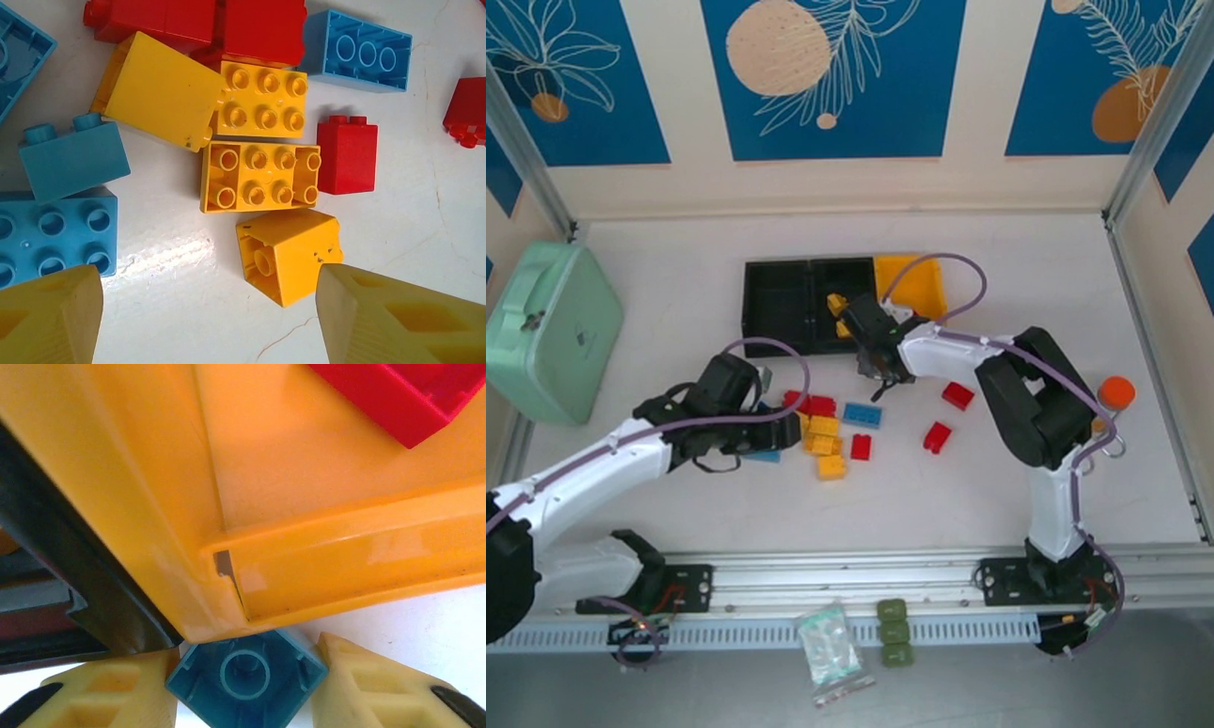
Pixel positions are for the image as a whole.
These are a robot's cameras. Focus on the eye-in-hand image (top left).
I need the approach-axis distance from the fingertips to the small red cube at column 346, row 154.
Around 11 cm.

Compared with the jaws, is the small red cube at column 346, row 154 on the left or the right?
Right.

